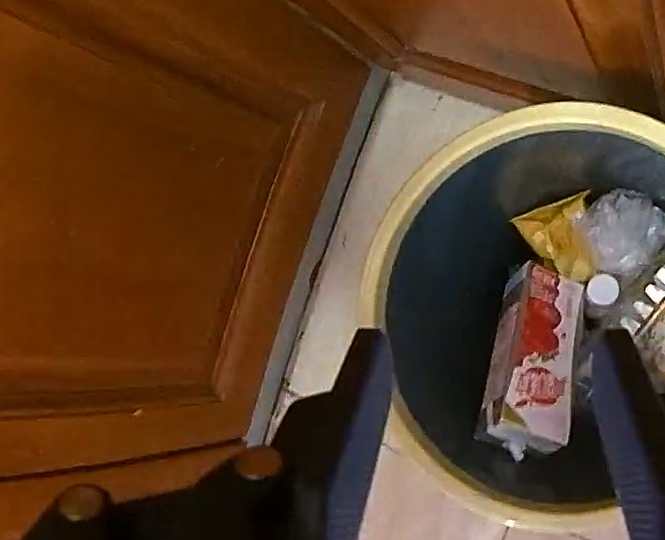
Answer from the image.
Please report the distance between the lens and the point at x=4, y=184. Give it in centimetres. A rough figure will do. Relative to the camera, the point at x=4, y=184 sits at a depth of 34 centimetres.
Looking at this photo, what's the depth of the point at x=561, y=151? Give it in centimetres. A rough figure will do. The estimated depth of the point at x=561, y=151 from the camera is 36 centimetres.
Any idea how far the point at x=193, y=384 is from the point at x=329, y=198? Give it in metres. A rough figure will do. In the real scene, the point at x=193, y=384 and the point at x=329, y=198 are separated by 0.22 metres, point to point.
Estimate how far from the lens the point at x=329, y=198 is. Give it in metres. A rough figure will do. Relative to the camera, the point at x=329, y=198 sits at a depth of 0.61 metres.
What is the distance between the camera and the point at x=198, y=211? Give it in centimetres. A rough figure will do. Seen from the camera, the point at x=198, y=211 lies at a depth of 48 centimetres.
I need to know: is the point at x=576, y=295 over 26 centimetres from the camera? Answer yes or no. Yes
